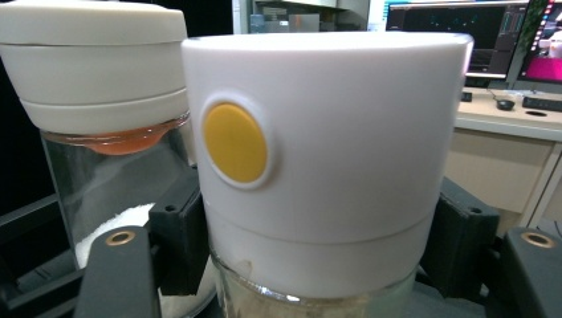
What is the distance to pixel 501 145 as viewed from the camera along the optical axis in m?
1.203

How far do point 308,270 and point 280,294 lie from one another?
0.011 meters

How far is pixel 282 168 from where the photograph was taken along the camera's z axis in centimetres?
5.2

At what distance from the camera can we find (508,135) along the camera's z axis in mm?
1179

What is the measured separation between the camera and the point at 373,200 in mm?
55

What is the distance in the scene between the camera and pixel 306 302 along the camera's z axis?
0.066 metres

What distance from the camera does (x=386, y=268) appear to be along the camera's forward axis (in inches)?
2.57

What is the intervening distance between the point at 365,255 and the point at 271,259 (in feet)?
0.066

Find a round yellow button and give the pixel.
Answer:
(236, 142)

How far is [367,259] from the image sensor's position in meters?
0.062

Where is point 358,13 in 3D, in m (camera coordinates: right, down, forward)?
(1.197, -2.226, 4.404)

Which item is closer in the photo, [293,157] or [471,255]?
[293,157]

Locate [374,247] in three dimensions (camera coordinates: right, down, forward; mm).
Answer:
(20, 19, 61)

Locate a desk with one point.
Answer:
[504, 113]

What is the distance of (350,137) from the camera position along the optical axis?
49 mm

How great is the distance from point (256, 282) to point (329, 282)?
17mm

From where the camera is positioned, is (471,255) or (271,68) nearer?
(271,68)

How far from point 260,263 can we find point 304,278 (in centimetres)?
1.0
